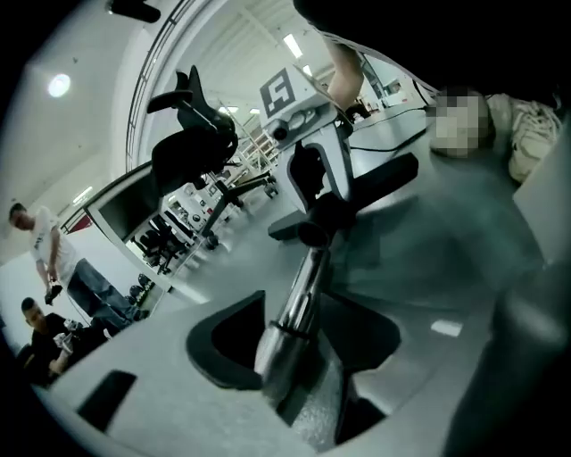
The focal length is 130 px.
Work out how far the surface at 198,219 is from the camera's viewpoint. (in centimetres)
The camera is 268.0 centimetres from the surface at 198,219.
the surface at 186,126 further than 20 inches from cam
yep
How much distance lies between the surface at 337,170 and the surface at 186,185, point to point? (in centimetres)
About 335.2 centimetres apart.
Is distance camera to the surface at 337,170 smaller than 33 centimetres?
yep
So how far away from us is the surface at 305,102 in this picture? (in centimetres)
Around 11.9 centimetres.
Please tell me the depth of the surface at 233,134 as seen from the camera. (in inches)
Roughly 26.5 inches.
